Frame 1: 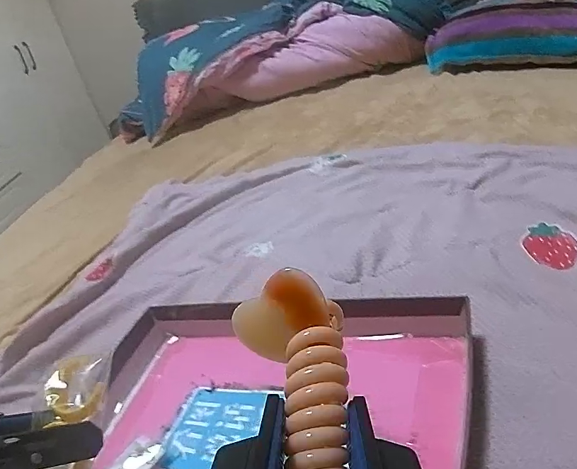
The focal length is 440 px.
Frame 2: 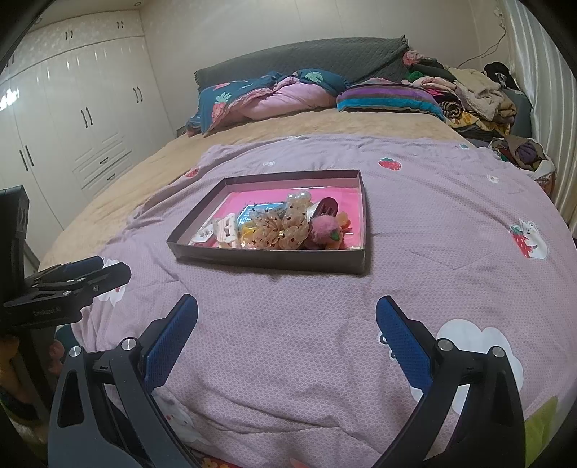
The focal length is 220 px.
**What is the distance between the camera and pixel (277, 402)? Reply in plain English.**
Roughly 0.164m from the viewpoint.

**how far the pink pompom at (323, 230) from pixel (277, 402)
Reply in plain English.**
I'd say 0.200m.

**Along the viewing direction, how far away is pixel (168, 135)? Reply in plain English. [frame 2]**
It's about 2.437m away.

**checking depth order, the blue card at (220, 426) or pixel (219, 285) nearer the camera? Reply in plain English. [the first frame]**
I'd say the blue card at (220, 426).

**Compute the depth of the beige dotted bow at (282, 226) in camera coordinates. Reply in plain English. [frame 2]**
It's about 0.302m away.

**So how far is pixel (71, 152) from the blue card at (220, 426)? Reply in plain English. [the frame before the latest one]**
It's about 2.718m.

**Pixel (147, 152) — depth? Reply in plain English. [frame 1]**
About 1.315m from the camera.

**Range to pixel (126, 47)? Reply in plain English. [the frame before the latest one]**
The camera is 2.416m from pixel (126, 47).

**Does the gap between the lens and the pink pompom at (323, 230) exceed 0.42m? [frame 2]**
No

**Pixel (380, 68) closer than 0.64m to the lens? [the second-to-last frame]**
No

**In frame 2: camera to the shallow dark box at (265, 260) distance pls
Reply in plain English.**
Depth: 0.281m.

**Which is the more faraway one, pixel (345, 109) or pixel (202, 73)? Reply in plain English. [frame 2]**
Looks like pixel (202, 73).

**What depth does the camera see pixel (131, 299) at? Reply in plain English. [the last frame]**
0.297m from the camera.

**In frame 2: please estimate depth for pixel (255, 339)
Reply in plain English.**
Estimated at 0.220m.

